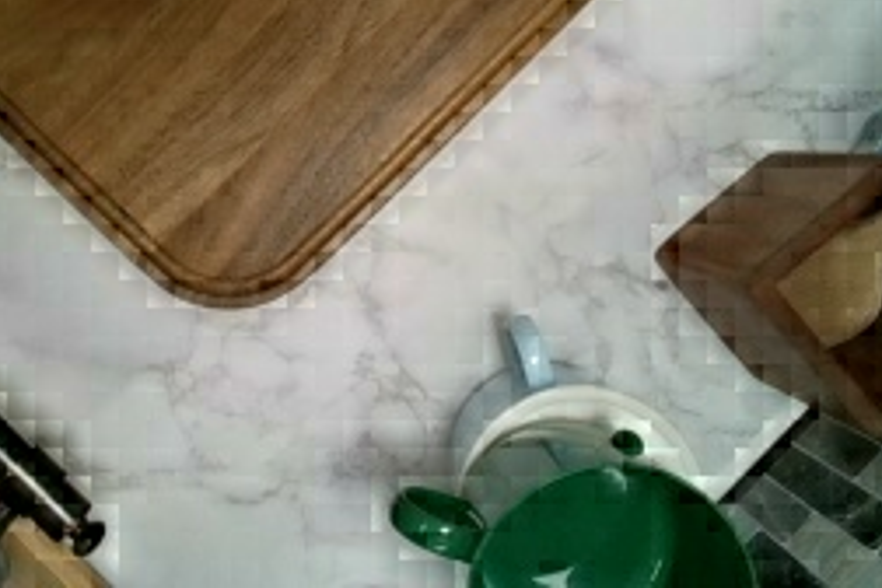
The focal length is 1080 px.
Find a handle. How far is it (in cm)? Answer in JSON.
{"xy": [435, 519], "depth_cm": 41.6}
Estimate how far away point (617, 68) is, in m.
0.549
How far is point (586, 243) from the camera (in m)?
0.553
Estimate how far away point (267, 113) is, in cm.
53.4
